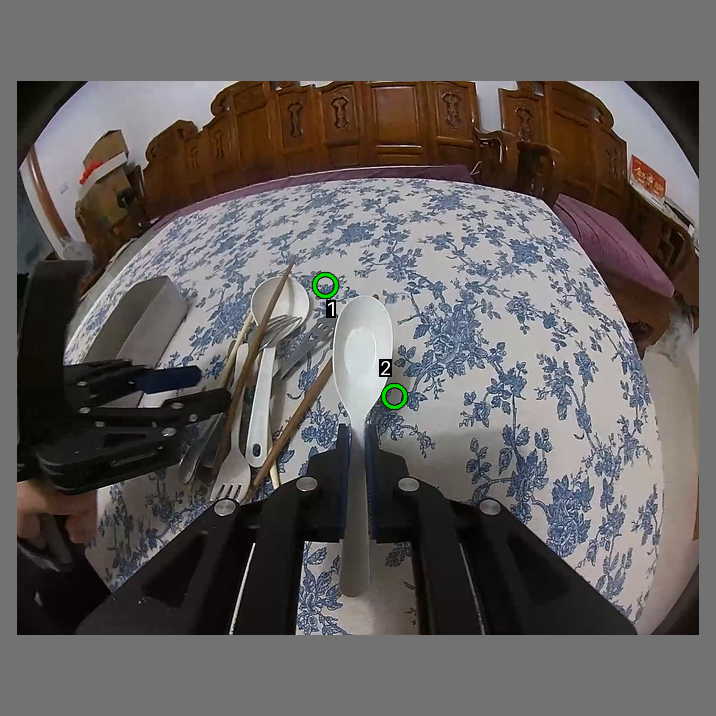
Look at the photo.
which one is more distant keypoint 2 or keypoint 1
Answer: keypoint 1
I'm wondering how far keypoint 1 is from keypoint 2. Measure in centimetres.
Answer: 14.7 cm
